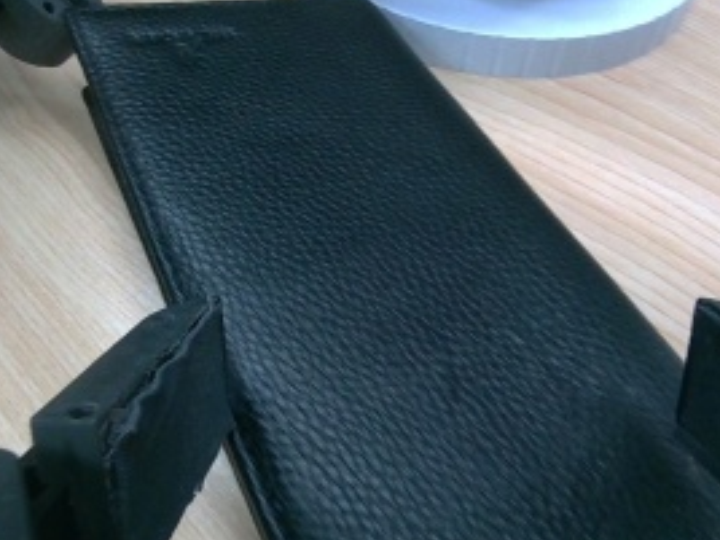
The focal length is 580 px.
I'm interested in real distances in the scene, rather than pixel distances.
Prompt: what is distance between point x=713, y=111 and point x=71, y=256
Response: 20.2 centimeters

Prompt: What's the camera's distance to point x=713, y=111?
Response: 19.0 centimeters

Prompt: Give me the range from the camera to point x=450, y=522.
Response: 9.9 centimeters

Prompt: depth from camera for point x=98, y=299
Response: 14.6 centimeters

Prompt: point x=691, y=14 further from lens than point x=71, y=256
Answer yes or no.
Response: Yes

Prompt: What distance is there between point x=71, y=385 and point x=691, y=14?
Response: 25.3 centimeters

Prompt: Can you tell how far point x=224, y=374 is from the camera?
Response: 9.1 centimeters

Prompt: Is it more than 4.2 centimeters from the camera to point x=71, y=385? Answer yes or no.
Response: Yes

